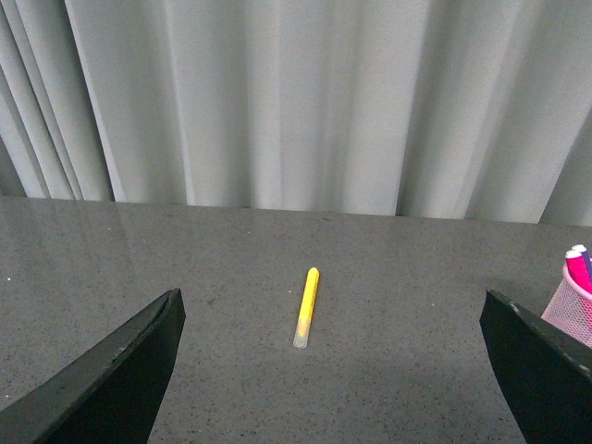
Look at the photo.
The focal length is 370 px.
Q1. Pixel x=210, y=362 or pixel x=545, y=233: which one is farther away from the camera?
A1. pixel x=545, y=233

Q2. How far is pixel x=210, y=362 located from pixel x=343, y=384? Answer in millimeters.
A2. 143

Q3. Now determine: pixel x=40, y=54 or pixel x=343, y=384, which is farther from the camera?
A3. pixel x=40, y=54

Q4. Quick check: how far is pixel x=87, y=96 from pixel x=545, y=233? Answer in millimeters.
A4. 818

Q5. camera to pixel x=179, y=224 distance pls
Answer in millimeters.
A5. 633

